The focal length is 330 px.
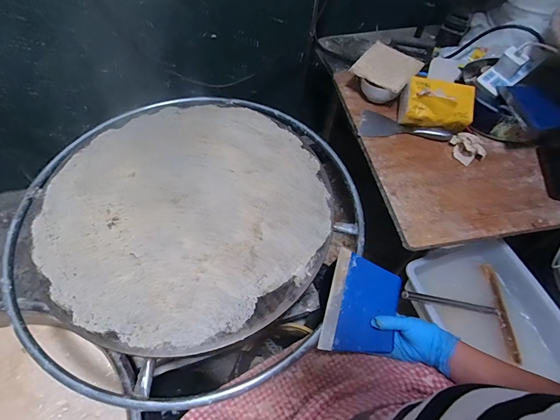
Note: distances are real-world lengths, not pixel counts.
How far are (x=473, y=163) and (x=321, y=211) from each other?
407mm

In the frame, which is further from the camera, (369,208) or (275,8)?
(369,208)

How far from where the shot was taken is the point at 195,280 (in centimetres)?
57.4

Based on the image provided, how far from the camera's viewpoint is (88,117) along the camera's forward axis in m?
1.14

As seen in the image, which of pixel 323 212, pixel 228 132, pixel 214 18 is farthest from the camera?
pixel 214 18

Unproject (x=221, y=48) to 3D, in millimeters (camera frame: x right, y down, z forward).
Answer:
(-192, -533, 1086)

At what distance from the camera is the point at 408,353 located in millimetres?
558

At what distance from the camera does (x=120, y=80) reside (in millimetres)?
1078

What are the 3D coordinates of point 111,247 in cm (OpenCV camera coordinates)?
(-31.0, 7.0, 60.1)

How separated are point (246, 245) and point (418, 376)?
36.2 centimetres

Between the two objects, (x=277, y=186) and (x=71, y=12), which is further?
(x=71, y=12)

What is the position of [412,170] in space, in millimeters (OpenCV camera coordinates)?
(300, -90, 745)

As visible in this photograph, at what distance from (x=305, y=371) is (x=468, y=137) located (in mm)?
639

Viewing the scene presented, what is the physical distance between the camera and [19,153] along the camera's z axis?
1153mm

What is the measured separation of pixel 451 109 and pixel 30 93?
1.21 metres

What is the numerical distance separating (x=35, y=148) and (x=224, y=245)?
3.197 feet

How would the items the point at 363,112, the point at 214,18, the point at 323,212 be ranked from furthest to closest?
the point at 214,18, the point at 363,112, the point at 323,212

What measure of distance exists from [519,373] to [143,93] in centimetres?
122.0

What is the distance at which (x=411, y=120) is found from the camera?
0.80 m

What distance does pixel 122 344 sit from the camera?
514mm

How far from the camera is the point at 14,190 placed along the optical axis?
126.2 cm

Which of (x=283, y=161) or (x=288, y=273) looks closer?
(x=288, y=273)

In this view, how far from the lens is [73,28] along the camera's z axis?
910 mm
